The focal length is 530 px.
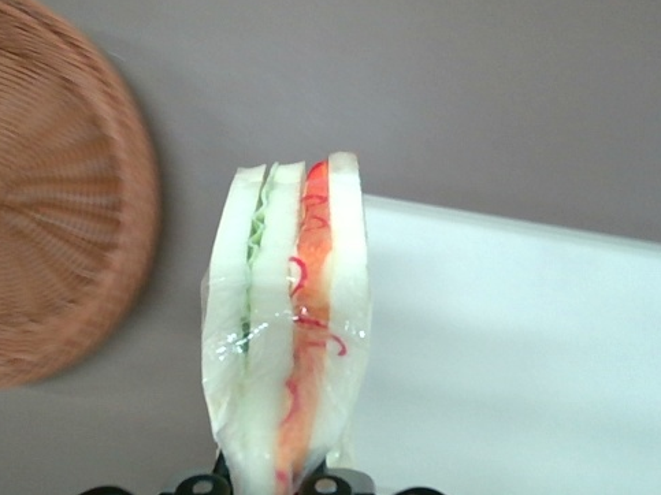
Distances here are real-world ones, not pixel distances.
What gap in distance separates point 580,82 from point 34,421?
1.751ft

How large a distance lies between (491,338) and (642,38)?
10.39 inches

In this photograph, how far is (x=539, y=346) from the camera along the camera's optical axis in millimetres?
444

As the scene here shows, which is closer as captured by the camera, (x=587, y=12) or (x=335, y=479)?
(x=335, y=479)

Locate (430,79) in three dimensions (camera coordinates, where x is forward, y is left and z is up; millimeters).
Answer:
(427, -79, 132)

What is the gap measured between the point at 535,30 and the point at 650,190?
15.9 cm

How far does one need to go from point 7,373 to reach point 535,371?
419 millimetres

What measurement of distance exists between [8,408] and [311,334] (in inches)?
16.50

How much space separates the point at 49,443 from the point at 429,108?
1.402 feet

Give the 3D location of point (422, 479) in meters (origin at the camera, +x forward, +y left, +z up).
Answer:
(0.453, -0.080, -0.202)

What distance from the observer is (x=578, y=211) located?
438mm

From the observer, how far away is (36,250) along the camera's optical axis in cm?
41.8

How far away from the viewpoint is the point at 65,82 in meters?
0.404

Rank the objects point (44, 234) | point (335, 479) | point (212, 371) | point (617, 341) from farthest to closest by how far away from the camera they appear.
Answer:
point (617, 341), point (44, 234), point (212, 371), point (335, 479)

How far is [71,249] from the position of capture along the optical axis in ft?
1.371

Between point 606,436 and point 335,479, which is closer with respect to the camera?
point 335,479

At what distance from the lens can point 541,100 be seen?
430 millimetres

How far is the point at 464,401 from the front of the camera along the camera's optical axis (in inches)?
17.61

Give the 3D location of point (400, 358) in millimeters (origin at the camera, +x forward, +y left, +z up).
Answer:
(443, -58, -94)

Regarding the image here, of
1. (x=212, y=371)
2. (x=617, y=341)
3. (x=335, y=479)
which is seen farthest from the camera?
(x=617, y=341)

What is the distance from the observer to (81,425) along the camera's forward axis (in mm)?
444

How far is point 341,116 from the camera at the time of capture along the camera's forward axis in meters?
0.428

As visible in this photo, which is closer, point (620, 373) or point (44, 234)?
point (44, 234)
